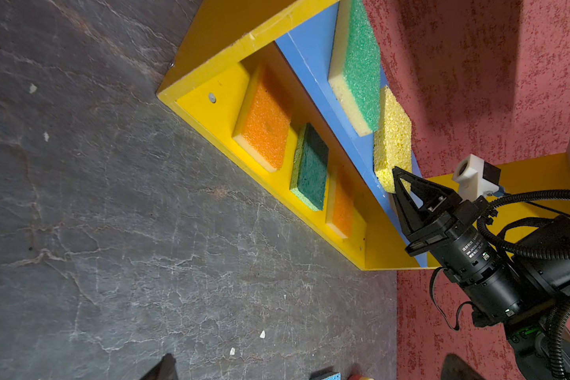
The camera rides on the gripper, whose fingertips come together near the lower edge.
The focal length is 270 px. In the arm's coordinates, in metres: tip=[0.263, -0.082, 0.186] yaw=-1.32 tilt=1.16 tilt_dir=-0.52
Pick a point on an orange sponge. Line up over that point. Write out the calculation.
Orange sponge: at (261, 132)
Going straight down, the gripper lands at: (88, 334)
Offset right in the picture ~ 0.123 m
Offset up in the picture ~ 0.198 m
Picture right, in the arm's axes = (cos(yaw), sin(yaw)) = (cos(-1.32), sin(-1.32)) = (0.248, -0.969)
Picture up, in the arm's axes = (-sin(yaw), cos(yaw)) = (0.969, 0.248)
Move = offset right * picture right + offset up * picture up = 0.123 * (0.248, -0.969) + 0.198 * (0.969, 0.248) = (0.222, -0.070) m
New position = tip + move = (0.263, -0.082) + (0.222, -0.070) = (0.485, -0.152) m
Length of the move = sqrt(0.222**2 + (-0.070)**2) = 0.233 m
Lined up to begin with (within 0.02 m)? 0.233 >= 0.02, so no
